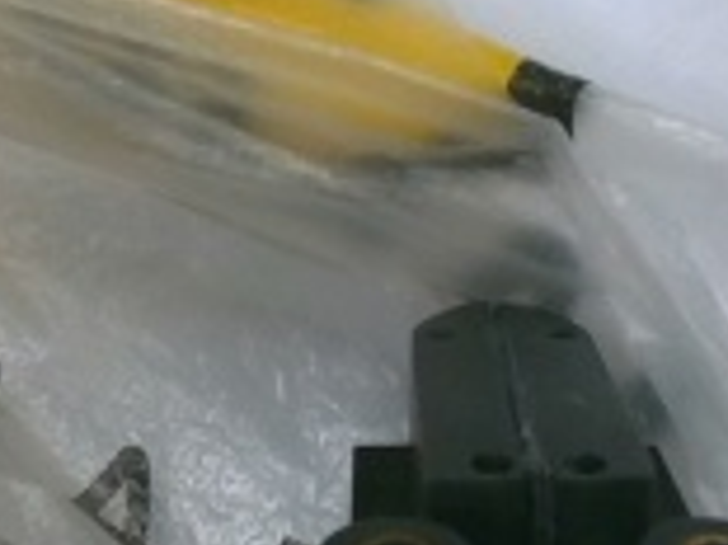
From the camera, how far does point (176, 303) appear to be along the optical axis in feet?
0.408

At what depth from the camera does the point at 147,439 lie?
114mm

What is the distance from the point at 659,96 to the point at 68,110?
0.078 meters

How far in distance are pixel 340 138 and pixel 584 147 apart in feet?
0.101

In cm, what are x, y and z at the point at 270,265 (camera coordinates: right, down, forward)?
(-1.2, -0.1, 12.7)

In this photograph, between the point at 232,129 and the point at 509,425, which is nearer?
the point at 509,425

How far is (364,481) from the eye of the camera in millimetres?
86

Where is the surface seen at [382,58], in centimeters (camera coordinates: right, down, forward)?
(0.3, -2.7, 13.2)

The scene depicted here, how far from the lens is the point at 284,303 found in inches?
4.89

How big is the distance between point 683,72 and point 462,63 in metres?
0.027

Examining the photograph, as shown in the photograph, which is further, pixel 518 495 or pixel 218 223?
pixel 218 223

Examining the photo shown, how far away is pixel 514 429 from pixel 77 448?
0.171 feet

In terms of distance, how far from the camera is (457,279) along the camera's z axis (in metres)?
0.127

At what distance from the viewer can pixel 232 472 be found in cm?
11.1

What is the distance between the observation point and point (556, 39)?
0.426ft

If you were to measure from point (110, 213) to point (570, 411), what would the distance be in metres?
0.069

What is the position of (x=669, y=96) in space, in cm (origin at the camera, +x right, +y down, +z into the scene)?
(3.7, -2.1, 12.3)

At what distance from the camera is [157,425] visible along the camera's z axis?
4.53 inches

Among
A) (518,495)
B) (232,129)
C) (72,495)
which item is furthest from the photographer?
(232,129)

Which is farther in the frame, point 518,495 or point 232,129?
point 232,129

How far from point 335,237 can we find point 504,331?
0.032 meters

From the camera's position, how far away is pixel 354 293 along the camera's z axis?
0.126 meters

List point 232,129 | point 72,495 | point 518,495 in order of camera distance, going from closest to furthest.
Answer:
point 518,495, point 72,495, point 232,129
